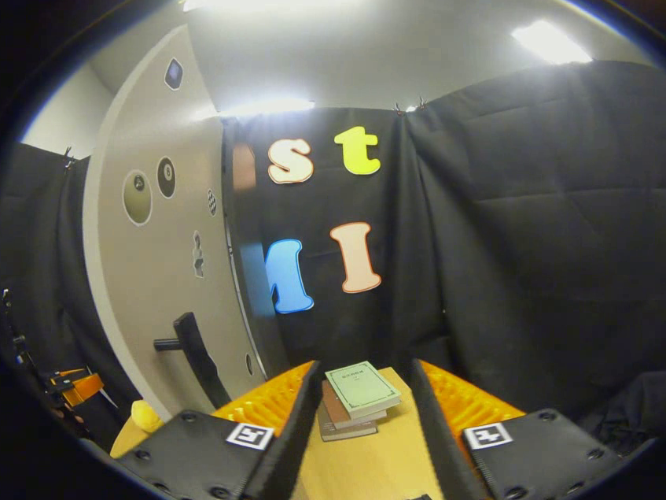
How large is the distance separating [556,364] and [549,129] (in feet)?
2.812

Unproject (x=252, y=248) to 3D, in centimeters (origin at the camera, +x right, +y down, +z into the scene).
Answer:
(-18.8, -0.6, 56.0)

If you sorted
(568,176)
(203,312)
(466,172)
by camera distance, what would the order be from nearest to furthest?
1. (203,312)
2. (568,176)
3. (466,172)

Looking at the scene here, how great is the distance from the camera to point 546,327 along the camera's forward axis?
512mm

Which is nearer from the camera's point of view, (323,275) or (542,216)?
(542,216)

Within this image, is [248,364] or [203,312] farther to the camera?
[248,364]

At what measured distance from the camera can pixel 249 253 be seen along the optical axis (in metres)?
0.519

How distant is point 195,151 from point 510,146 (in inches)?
34.90

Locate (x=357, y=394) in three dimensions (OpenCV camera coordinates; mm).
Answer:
(58, 480, 625)

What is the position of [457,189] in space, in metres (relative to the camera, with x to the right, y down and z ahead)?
(0.457, -0.265, 0.831)

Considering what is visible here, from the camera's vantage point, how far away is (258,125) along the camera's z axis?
3.079 ft

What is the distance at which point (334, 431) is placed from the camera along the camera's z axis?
54.0 cm

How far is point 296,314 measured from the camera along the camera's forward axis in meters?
0.927

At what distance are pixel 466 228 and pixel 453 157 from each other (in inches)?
12.90

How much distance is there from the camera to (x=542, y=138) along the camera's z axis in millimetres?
517

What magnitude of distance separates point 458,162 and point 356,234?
0.523 metres

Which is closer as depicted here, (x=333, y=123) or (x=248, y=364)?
(x=248, y=364)

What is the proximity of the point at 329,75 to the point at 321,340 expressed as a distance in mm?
1351

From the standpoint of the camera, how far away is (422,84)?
2.977 ft

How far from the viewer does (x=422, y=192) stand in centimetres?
98.8

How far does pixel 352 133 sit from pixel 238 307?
3.270 feet

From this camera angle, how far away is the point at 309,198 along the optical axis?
98.4 centimetres

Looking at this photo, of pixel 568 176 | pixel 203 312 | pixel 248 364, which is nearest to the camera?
pixel 203 312
